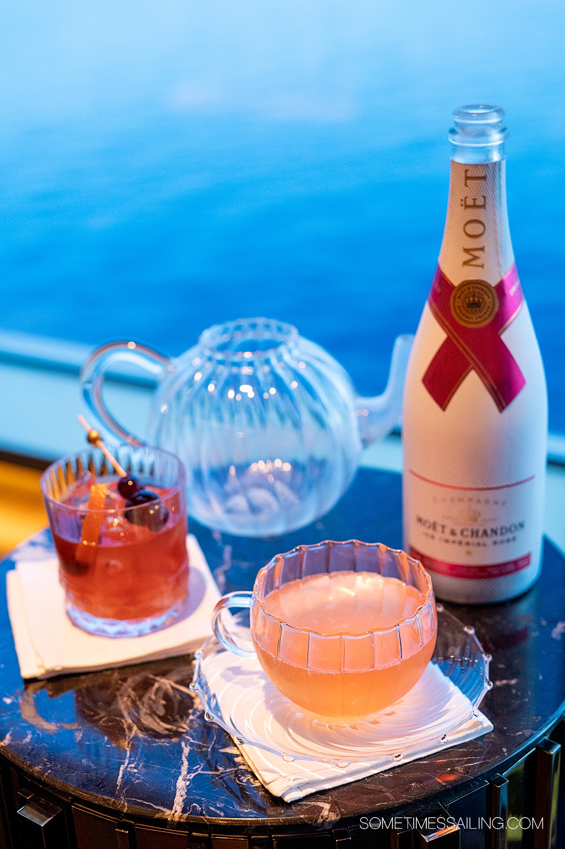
1. Depth of the glass teapot at (257, 420) from the viewer? No need to be exact.
Its depth is about 90 cm.
2. Less than 100 cm from the camera: is that where the glass saucer at (356, 737) is?
Yep
3. Estimate depth: the champagne bottle at (474, 394). No need to be exact.
Maybe 78 cm.
4. Depth estimate for the white cloth napkin at (322, 738), please. No need to be exact.
Its depth is about 71 cm.
